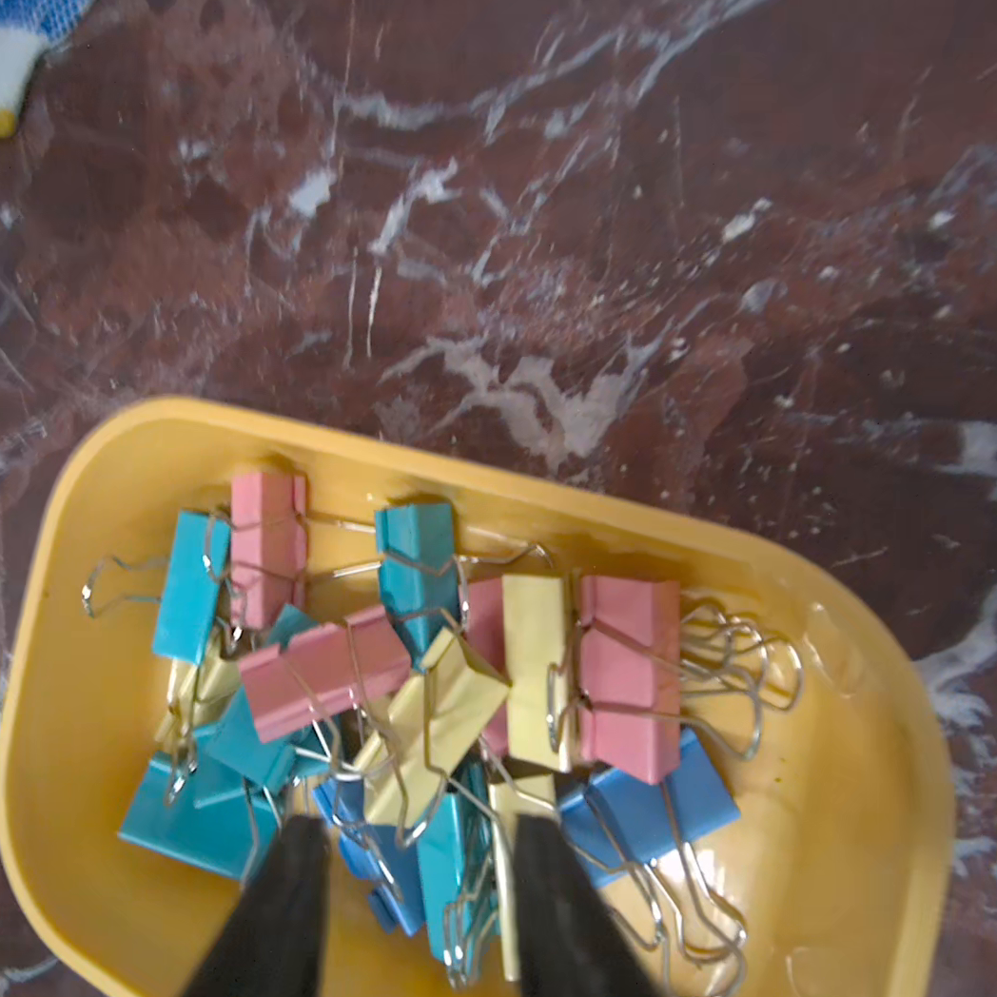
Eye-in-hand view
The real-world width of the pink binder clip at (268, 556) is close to 27 millimetres.
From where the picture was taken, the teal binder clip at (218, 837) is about 217 millimetres away.
